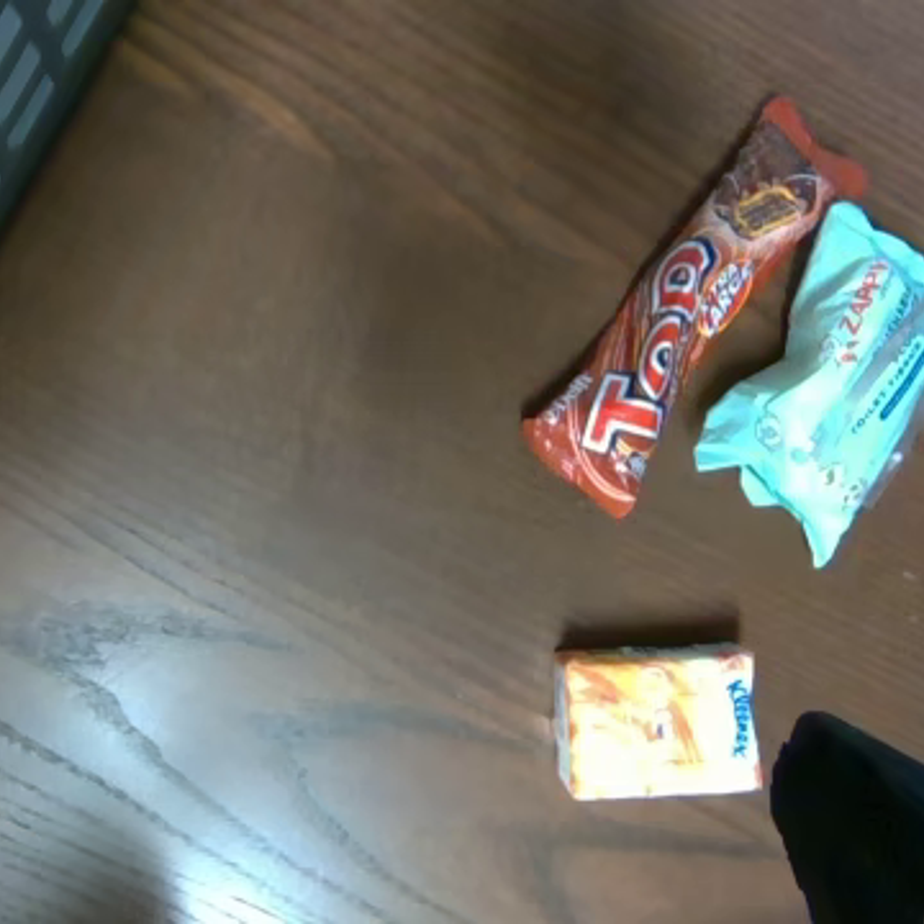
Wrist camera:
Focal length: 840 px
Quick check: the small orange box wider than 6.9in? Answer yes or no.
=> No
Along the viewing direction, how far away is the small orange box in inches? Round it.
=> 12in
